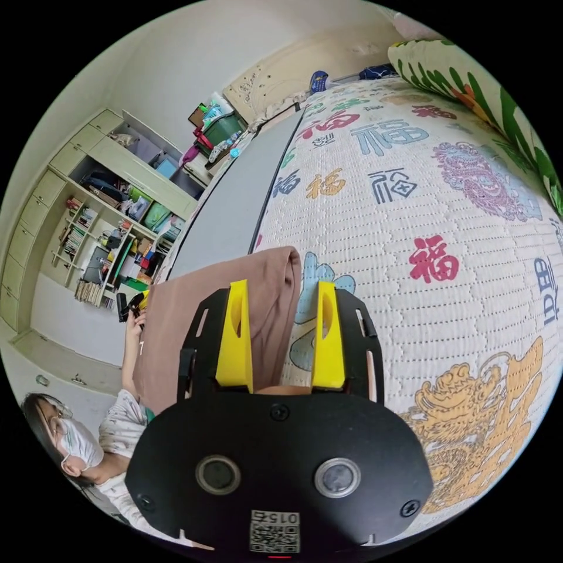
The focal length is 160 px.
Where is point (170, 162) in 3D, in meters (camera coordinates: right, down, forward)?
(-2.253, -2.480, 2.323)

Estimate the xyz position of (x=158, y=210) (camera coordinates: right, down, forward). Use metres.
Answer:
(-2.243, -1.345, 2.299)

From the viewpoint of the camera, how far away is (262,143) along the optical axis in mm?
767

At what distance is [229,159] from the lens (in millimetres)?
1246

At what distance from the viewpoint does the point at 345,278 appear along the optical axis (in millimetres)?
191

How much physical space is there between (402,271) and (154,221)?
3.436m

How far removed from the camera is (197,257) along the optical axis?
1.547ft

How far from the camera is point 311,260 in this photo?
23.3 cm

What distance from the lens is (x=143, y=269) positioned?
247.7 centimetres

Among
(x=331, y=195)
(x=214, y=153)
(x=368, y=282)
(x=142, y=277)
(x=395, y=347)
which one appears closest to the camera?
(x=395, y=347)

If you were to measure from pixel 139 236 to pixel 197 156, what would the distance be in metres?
1.695

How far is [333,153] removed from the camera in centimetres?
30.3

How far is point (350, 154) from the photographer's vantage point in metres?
0.269

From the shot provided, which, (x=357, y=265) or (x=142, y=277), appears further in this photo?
(x=142, y=277)

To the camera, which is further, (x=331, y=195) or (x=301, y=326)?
(x=331, y=195)

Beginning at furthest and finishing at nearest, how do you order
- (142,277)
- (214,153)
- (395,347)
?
1. (142,277)
2. (214,153)
3. (395,347)

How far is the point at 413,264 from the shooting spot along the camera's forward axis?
145 mm

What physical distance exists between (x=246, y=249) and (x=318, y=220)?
0.153 metres

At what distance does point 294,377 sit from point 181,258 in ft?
2.091

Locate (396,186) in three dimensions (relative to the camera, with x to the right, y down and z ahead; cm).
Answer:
(17.2, -14.9, 18.5)

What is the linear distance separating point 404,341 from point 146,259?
357.5cm

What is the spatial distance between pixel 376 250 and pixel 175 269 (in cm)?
70.7

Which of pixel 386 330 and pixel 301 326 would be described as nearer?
pixel 386 330
